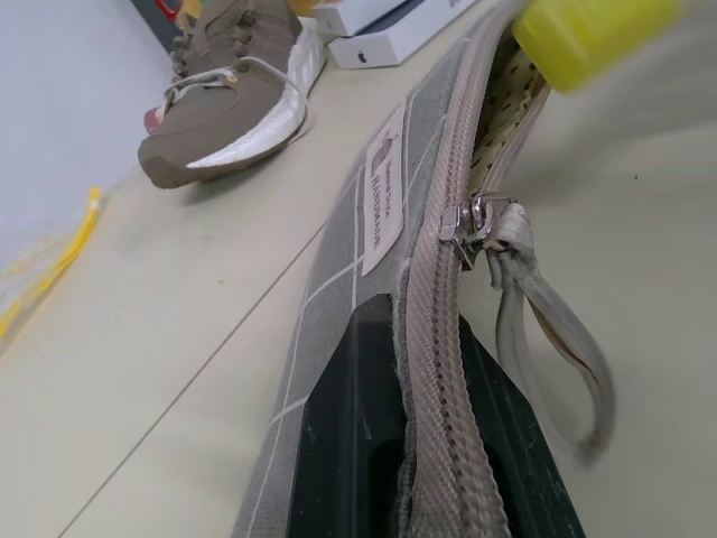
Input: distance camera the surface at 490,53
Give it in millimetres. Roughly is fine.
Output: 103 millimeters
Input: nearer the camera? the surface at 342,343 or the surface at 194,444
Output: the surface at 342,343
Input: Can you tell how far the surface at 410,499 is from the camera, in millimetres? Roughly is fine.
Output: 57 millimeters
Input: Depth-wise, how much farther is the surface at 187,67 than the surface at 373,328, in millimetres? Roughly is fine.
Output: 290 millimeters
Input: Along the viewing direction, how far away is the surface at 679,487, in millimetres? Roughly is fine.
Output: 90 millimeters
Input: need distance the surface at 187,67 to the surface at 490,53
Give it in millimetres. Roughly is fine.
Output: 332 millimeters
